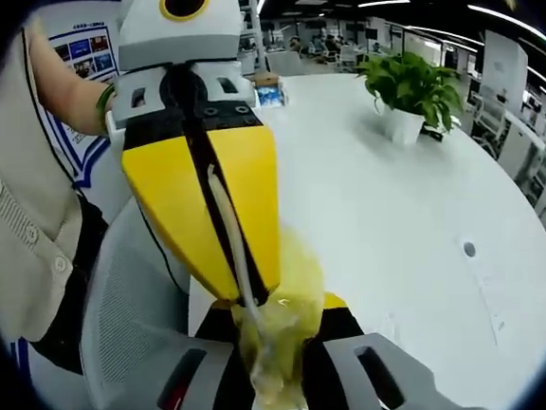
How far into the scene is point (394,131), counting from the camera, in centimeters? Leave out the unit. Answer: 54.9
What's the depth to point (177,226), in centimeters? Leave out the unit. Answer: 4.5
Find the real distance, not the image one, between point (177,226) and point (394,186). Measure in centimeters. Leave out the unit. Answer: 52.2
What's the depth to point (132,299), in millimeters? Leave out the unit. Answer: 233
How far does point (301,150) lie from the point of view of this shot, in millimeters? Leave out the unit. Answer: 598
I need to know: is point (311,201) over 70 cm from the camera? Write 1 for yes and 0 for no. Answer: 0
